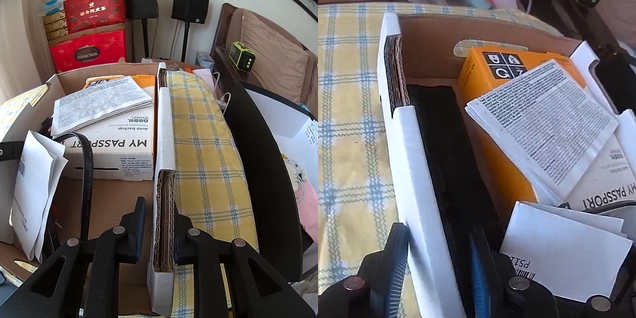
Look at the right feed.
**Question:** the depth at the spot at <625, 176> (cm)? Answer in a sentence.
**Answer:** The spot at <625, 176> sits 18.7 cm from the camera.

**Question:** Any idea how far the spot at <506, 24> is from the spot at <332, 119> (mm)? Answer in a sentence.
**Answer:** Going straight from the spot at <506, 24> to the spot at <332, 119> covers 147 mm.

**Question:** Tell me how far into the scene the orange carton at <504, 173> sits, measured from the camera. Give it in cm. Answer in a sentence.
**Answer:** The camera is separated from the orange carton at <504, 173> by 16.0 cm.

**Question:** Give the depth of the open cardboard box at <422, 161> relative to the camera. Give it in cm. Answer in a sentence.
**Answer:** The z-distance from the camera to the open cardboard box at <422, 161> is 10.8 cm.

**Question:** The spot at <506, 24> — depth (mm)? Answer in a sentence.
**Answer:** The range from the camera to the spot at <506, 24> is 192 mm.

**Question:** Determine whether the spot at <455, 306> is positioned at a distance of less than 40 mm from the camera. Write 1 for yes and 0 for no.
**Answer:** 0

